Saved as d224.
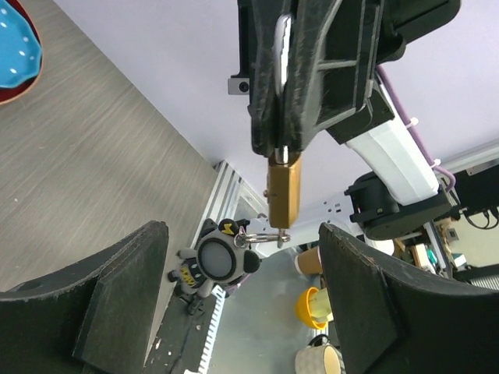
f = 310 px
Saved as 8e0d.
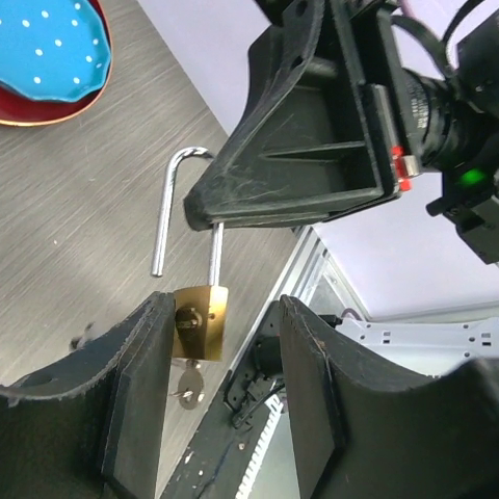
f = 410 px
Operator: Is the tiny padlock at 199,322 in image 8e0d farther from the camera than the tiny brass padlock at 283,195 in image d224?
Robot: Yes.
